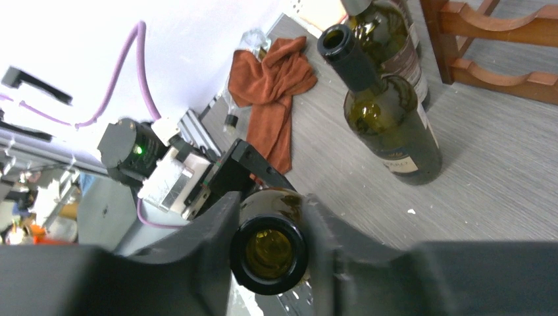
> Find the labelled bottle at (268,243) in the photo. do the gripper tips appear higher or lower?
Higher
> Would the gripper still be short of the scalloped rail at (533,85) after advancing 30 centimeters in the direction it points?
Nope
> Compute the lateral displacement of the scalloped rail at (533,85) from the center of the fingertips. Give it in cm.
32.3 centimeters right
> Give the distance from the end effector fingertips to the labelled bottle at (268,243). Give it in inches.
1.6 inches
